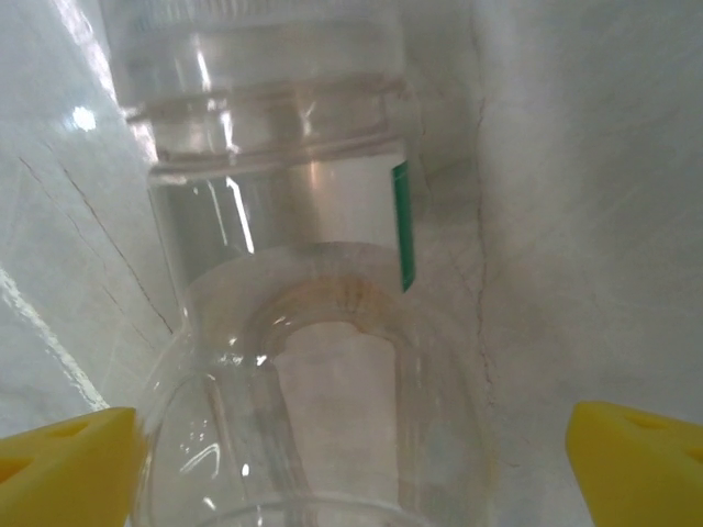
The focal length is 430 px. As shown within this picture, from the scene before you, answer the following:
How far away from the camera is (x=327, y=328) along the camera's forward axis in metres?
0.11

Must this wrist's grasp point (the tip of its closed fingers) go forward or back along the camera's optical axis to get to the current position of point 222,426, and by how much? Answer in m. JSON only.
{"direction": "forward", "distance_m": 0.018}

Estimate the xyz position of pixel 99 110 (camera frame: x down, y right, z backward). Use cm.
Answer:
(-3.3, -5.3, -9.2)

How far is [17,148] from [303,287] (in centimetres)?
7.1

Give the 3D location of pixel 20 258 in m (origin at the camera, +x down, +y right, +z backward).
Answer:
(-0.002, -0.080, -0.105)

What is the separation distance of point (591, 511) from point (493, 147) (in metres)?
0.08

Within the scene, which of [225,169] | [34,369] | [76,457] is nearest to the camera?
[76,457]

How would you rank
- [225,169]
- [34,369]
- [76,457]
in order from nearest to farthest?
[76,457], [225,169], [34,369]

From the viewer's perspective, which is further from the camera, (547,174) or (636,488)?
(547,174)

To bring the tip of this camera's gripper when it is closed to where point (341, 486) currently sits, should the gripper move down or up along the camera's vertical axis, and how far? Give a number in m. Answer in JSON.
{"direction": "down", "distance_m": 0.028}

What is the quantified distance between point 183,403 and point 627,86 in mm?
126

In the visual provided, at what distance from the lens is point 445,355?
0.363ft

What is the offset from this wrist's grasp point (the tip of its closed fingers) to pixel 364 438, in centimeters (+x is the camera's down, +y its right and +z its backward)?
(1.3, 0.3, -2.5)

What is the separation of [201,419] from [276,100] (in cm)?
8.1

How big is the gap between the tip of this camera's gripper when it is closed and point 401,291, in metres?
0.03

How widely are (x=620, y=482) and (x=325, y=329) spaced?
6.6 cm

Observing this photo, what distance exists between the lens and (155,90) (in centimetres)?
9.0

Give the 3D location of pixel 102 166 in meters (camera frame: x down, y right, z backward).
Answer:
(-0.022, -0.055, -0.096)

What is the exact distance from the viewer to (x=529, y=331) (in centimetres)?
10.7

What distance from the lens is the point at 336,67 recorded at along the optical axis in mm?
87

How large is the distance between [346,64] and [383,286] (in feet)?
0.16

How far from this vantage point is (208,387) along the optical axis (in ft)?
0.36

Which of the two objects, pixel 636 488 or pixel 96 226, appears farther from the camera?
pixel 96 226

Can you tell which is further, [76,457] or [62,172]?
[62,172]

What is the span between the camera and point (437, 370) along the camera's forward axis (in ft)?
0.37

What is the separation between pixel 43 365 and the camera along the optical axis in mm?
116

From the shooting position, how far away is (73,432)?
7.9cm
